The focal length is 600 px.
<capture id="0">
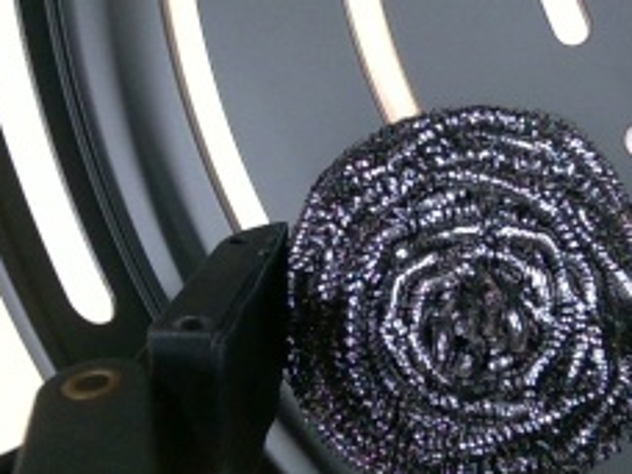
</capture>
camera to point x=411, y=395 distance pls Close to 2.7 inches.
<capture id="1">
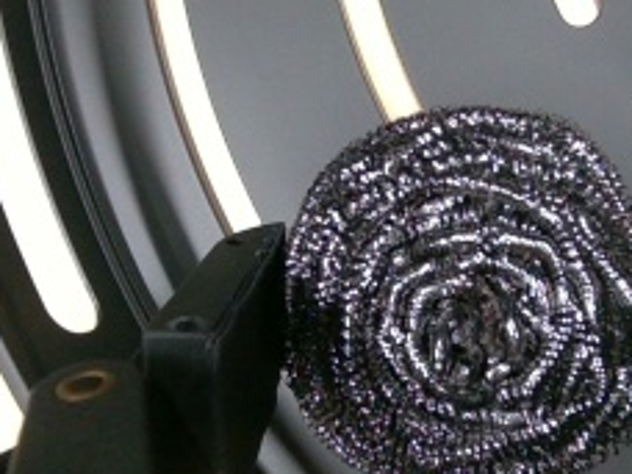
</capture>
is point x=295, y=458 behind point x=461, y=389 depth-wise Yes
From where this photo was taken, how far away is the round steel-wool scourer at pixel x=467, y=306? The depth is 2.6 inches.
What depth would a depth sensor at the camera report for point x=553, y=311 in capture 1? Estimated at 2.5 inches.
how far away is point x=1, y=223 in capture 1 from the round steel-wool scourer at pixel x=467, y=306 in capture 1 I get 3.1 inches.
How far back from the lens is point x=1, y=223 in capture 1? The camera is 4.1 inches from point x=1, y=223 in capture 1.
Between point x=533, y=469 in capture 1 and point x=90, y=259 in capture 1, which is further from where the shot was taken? Farther: point x=90, y=259 in capture 1
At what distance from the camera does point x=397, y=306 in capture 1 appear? It's about 2.7 inches away.
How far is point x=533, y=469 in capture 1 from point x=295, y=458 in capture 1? roughly 2.8 inches
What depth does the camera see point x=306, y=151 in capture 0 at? I'd estimate 5.3 inches.
